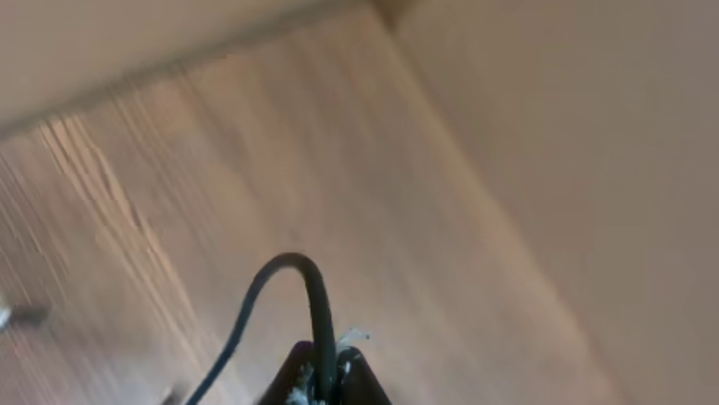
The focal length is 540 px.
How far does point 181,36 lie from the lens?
48.2 centimetres

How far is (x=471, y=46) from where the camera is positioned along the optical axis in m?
0.606

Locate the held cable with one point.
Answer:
(294, 263)

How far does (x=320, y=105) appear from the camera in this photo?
2.031ft

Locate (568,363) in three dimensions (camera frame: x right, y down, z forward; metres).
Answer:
(0.254, 0.195, 0.668)

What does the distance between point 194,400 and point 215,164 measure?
22.4cm

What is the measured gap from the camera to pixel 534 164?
616 mm

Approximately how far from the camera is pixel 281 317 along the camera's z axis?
520 mm

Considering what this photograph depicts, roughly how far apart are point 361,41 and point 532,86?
0.226 m

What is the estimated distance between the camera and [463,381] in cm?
59.2

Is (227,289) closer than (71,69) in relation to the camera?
No

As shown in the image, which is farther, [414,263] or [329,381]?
[414,263]

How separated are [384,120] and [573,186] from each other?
0.747ft

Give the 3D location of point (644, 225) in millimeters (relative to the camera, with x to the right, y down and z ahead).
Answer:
(287, 23, 552)

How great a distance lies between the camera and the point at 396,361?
0.563 m

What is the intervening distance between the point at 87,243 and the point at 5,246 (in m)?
0.063

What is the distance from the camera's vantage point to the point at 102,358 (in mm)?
439
